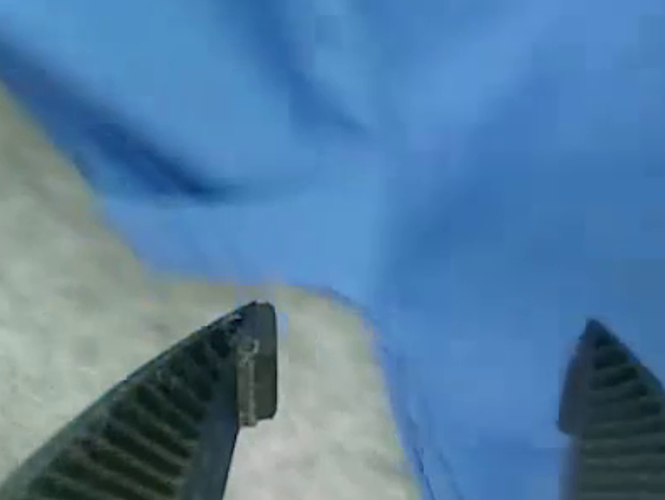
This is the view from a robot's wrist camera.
- Quick one: depth of pixel [51, 353] in centimetres? Just the number.
= 21.5
- I'd like the distance from the camera to pixel [152, 375]. In centimetres, please. Just the number.
= 11.1
- closer one? pixel [613, 211] / pixel [581, 397]
= pixel [581, 397]
- Okay, pixel [350, 59] versus pixel [85, 267]: which one's closer to the camera?
= pixel [350, 59]
- Estimate the real-world distance between pixel [152, 375] and pixel [549, 205]. In centimetres, please. Just the number.
= 10.9
- camera to pixel [549, 205] distance pls
In centimetres, please. Just the number.
= 18.2
- Find the real distance, not the image one, between pixel [51, 353] and pixel [613, 211]. In centimetres, please. Just the number.
= 15.4
